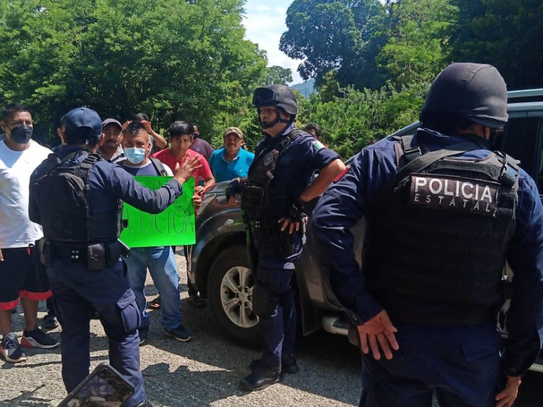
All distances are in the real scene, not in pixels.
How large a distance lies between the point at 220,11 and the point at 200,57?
6.53 ft

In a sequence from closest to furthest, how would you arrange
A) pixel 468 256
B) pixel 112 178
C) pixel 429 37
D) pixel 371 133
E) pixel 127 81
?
pixel 468 256, pixel 112 178, pixel 371 133, pixel 127 81, pixel 429 37

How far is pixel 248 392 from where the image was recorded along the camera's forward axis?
327 cm

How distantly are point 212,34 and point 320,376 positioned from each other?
53.6 ft

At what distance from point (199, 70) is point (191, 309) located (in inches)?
565

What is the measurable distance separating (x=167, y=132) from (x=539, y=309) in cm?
1612

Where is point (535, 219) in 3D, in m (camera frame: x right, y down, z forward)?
(0.87, 0.05, 1.64)

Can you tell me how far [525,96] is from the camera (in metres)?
3.26

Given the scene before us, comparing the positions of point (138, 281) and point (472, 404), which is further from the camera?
point (138, 281)

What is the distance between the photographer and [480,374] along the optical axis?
1.64 meters

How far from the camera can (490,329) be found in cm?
171

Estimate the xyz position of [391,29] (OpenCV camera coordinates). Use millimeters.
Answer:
(8945, -12927, 36719)

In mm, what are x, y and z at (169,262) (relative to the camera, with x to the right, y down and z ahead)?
(-845, 486, 4090)

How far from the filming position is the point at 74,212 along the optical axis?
2.66m

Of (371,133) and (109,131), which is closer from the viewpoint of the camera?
(109,131)

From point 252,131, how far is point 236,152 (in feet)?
32.7

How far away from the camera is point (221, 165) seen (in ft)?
18.0

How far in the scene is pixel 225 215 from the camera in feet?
13.2

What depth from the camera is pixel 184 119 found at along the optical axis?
17.2 meters

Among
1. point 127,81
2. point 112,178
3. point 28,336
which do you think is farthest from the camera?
point 127,81

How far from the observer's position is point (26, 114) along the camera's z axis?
3.82m

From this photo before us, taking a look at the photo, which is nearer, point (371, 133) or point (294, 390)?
point (294, 390)

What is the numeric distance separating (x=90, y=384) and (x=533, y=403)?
111 inches
